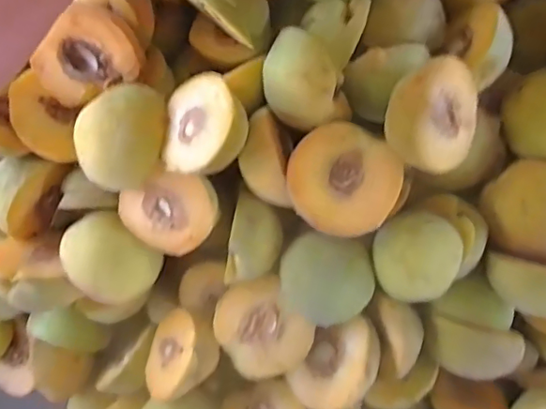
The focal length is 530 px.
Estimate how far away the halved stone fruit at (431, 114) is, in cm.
28.9
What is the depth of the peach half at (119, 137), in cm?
31.4
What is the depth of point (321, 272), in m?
0.311
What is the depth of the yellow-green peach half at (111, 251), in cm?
34.9
